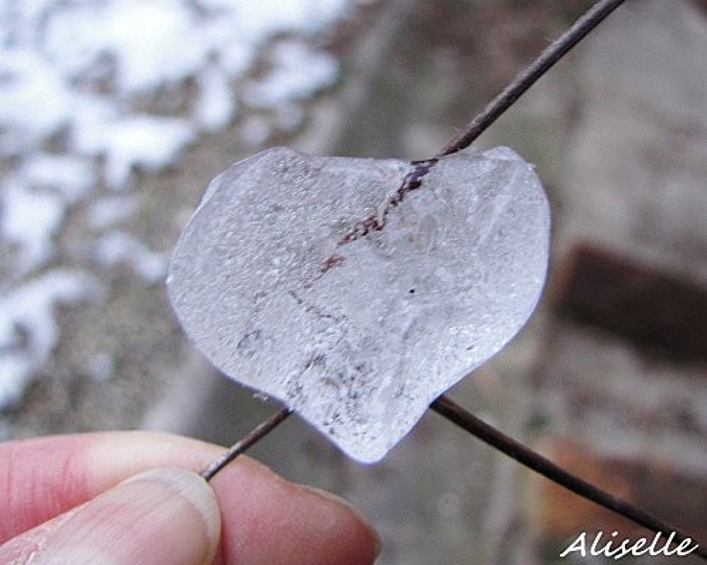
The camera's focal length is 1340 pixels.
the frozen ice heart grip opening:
4.0 cm
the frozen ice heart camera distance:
14.4 cm
